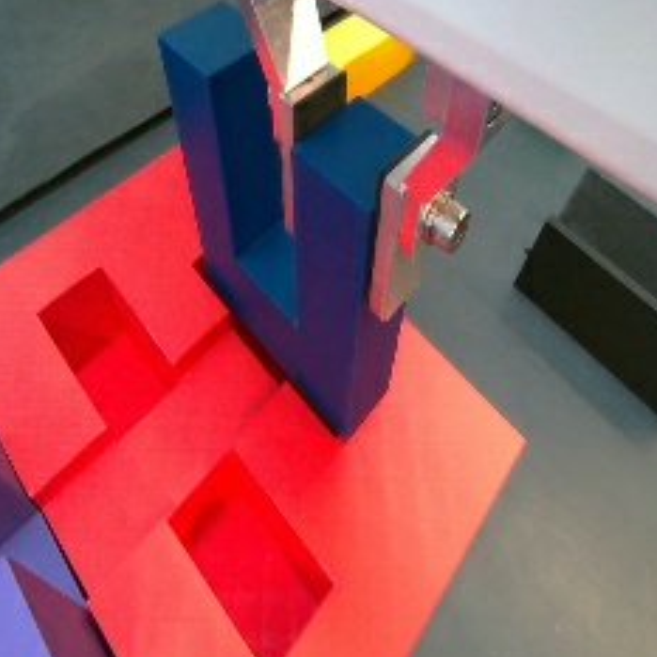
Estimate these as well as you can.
Operator: Depth estimate for the surface at x=633, y=503, please. I need it in inches.
Robot: 10.0
Operator: I'd like to know the distance between the surface at x=46, y=150 and the surface at x=430, y=514. I need it in inches.
Robot: 12.3
Operator: What is the depth value of the surface at x=407, y=26 in inches?
Robot: 3.1
Operator: Report the depth difference of the surface at x=430, y=514 with respect to the surface at x=314, y=187. I need it in inches.
Robot: 2.1
